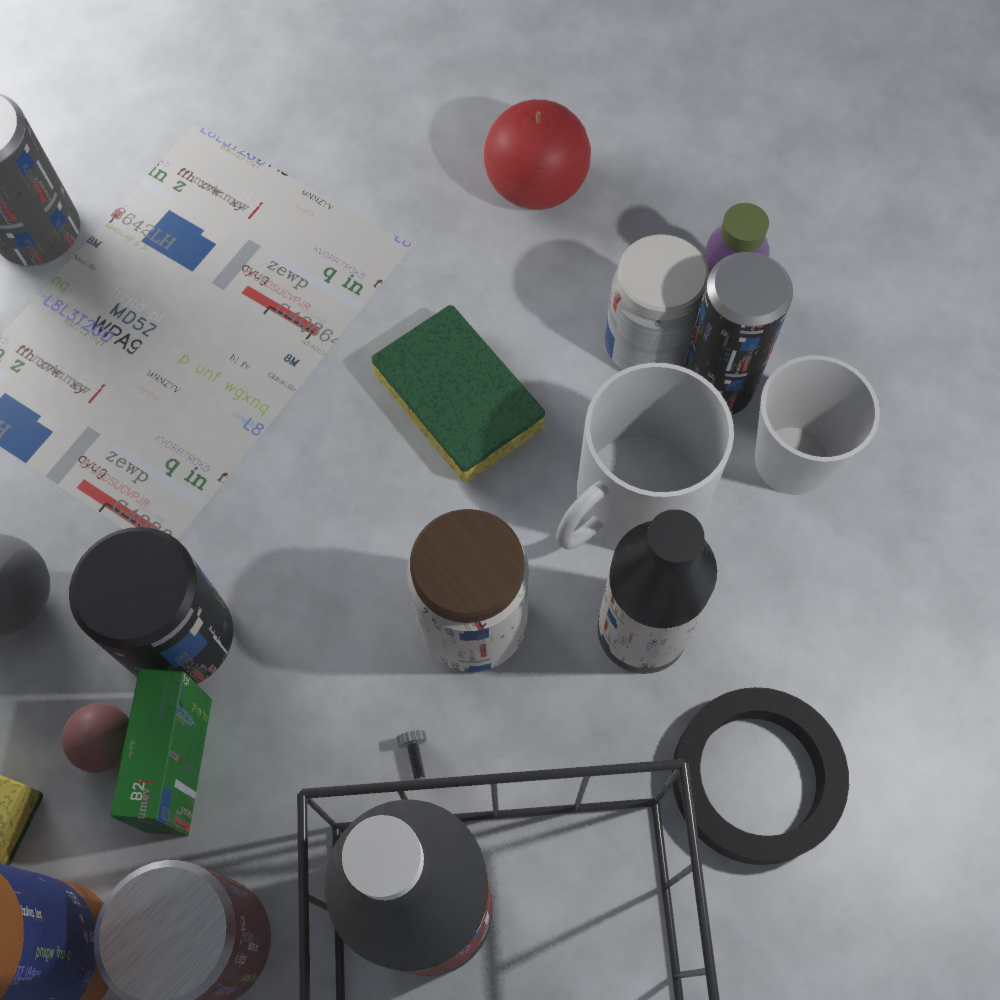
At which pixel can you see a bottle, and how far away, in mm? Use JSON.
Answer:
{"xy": [656, 592], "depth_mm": 669}

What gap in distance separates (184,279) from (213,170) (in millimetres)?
100

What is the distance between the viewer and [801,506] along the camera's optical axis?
0.839m

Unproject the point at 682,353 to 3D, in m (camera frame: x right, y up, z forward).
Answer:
(0.127, 0.102, 0.850)

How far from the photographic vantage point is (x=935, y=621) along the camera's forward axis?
80.7 centimetres

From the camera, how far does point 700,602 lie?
0.682 m

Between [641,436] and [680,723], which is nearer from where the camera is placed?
[680,723]

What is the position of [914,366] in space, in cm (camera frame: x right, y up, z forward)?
(29.9, 9.6, 87.9)

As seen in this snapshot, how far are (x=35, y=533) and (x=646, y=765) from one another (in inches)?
18.02

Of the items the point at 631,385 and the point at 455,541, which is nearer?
the point at 455,541

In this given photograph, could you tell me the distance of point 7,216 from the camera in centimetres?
85.6

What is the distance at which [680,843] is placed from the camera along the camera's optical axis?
0.755m

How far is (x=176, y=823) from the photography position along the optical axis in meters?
0.730

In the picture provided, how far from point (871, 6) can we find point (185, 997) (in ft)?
2.936

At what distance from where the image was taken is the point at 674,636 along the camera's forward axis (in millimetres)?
718

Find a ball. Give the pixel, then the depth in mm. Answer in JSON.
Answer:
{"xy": [95, 737], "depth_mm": 741}

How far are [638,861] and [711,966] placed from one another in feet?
0.509

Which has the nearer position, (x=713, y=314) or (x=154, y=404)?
(x=713, y=314)

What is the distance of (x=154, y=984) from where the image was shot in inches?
24.59
